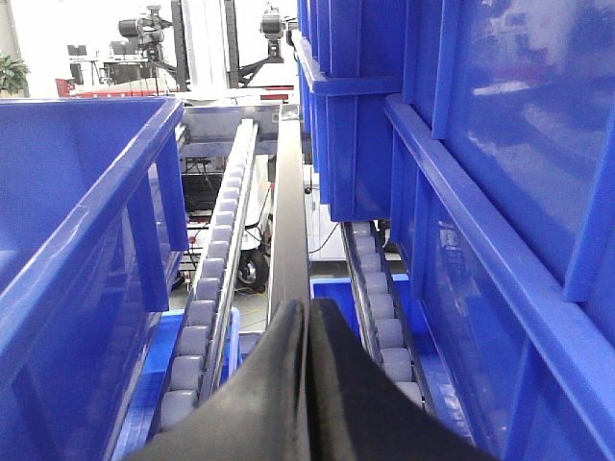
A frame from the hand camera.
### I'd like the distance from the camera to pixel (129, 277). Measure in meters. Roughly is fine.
0.36 meters

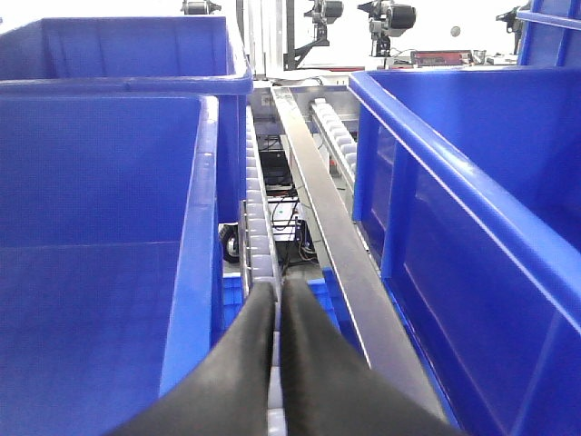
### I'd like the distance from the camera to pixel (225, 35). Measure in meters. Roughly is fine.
0.84 meters

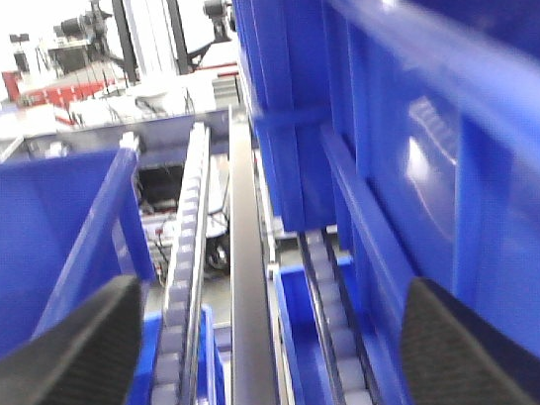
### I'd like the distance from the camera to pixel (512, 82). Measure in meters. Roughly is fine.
0.14 meters

